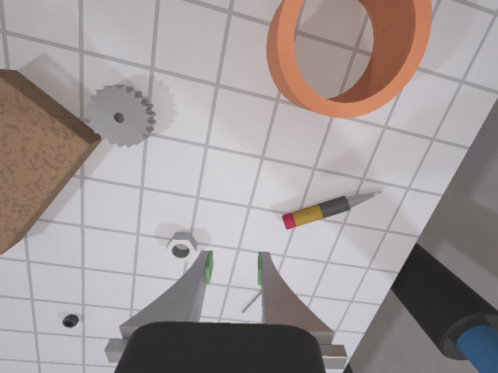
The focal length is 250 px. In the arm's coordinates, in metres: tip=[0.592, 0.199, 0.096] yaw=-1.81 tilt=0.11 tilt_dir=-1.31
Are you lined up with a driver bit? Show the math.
Driver bit: at (252, 302)
Where the gripper would land: (233, 202)
Error right in the picture: about 0.021 m
Error up in the picture: about -0.128 m
Picture right, in the arm's axes = (cos(yaw), sin(yaw)) = (cos(-1.81), sin(-1.81)) = (-0.237, -0.972)
Picture up, in the arm's axes = (-sin(yaw), cos(yaw)) = (0.972, -0.237)
Move = error right * picture right + error up * picture up = 0.021 * (-0.237, -0.972) + (-0.128) * (0.972, -0.237) = (-0.129, 0.010) m
Goal = tip + move = (0.592, 0.199) + (-0.129, 0.010) = (0.463, 0.209) m
Length of the move = sqrt((-0.129)^2 + 0.010^2) = 0.129 m
Lined up (within 0.02 m)? 0.129 >= 0.02, so no
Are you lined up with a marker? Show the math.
Marker: at (325, 210)
Where the gripper would land: (233, 202)
Error right in the picture: about 0.087 m
Error up in the picture: about -0.003 m
Picture right, in the arm's axes = (cos(yaw), sin(yaw)) = (cos(-1.81), sin(-1.81)) = (-0.237, -0.972)
Picture up, in the arm's axes = (-sin(yaw), cos(yaw)) = (0.972, -0.237)
Move = error right * picture right + error up * picture up = 0.087 * (-0.237, -0.972) + (-0.003) * (0.972, -0.237) = (-0.024, -0.084) m
Goal = tip + move = (0.592, 0.199) + (-0.024, -0.084) = (0.568, 0.115) m
Length of the move = sqrt((-0.024)^2 + (-0.084)^2) = 0.087 m
Lined up (within 0.02 m)? 0.087 >= 0.02, so no
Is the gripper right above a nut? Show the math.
Nut: at (179, 253)
Where the gripper would land: (233, 202)
Error right in the picture: about -0.055 m
Error up in the picture: about -0.053 m
Picture right, in the arm's axes = (cos(yaw), sin(yaw)) = (cos(-1.81), sin(-1.81)) = (-0.237, -0.972)
Picture up, in the arm's axes = (-sin(yaw), cos(yaw)) = (0.972, -0.237)
Move = error right * picture right + error up * picture up = -0.055 * (-0.237, -0.972) + (-0.053) * (0.972, -0.237) = (-0.038, 0.066) m
Goal = tip + move = (0.592, 0.199) + (-0.038, 0.066) = (0.554, 0.265) m
Length of the move = sqrt((-0.038)^2 + 0.066^2) = 0.076 m
Lined up (within 0.02 m)? 0.076 >= 0.02, so no
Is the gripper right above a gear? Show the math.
Gear: at (113, 119)
Where the gripper would land: (233, 202)
Error right in the picture: about -0.090 m
Error up in the picture: about 0.080 m
Picture right, in the arm's axes = (cos(yaw), sin(yaw)) = (cos(-1.81), sin(-1.81)) = (-0.237, -0.972)
Picture up, in the arm's axes = (-sin(yaw), cos(yaw)) = (0.972, -0.237)
Move = error right * picture right + error up * picture up = -0.090 * (-0.237, -0.972) + 0.080 * (0.972, -0.237) = (0.099, 0.069) m
Goal = tip + move = (0.592, 0.199) + (0.099, 0.069) = (0.691, 0.268) m
Length of the move = sqrt(0.099^2 + 0.069^2) = 0.121 m
Lined up (within 0.02 m)? 0.121 >= 0.02, so no
